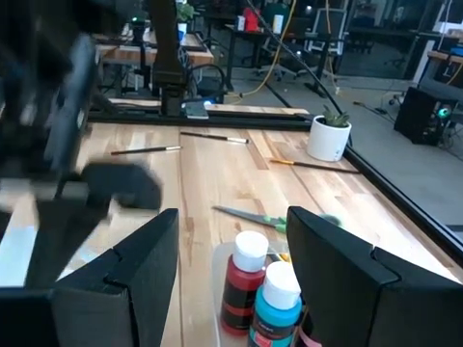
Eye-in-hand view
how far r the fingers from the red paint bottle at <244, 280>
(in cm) 15.4 cm from the fingertips.
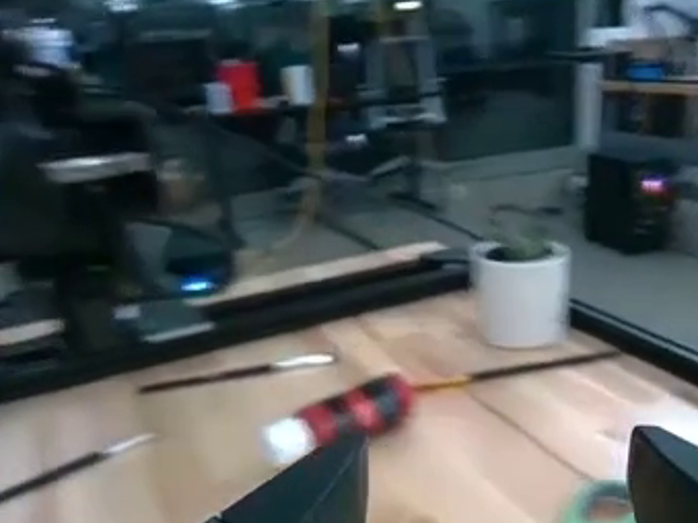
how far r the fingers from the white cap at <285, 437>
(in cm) 31.4 cm from the fingertips.
